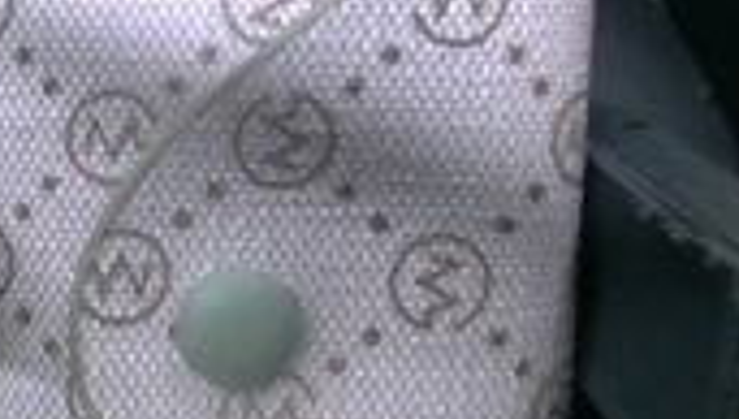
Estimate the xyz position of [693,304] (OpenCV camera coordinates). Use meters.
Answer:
(0.023, 0.007, 0.078)

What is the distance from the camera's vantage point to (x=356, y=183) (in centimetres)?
8.1

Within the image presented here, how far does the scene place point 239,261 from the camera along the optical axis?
8.1 centimetres

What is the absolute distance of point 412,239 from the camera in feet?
0.271

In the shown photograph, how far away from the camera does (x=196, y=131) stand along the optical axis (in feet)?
0.256

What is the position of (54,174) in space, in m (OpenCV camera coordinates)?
(-0.027, -0.003, 0.078)

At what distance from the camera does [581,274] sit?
93 mm

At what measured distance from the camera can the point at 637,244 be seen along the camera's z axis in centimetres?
8.4

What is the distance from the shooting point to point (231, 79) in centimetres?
7.7

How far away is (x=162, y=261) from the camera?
80 mm

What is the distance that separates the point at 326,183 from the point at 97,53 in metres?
0.022

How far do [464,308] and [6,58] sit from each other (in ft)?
0.146

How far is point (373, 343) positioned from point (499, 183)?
1.7 cm

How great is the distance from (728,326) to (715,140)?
0.165 ft

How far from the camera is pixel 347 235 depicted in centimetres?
8.2

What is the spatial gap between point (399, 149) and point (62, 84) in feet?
0.094

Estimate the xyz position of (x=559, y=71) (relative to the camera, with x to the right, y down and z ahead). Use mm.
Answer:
(15, -12, 82)

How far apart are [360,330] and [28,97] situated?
35 millimetres
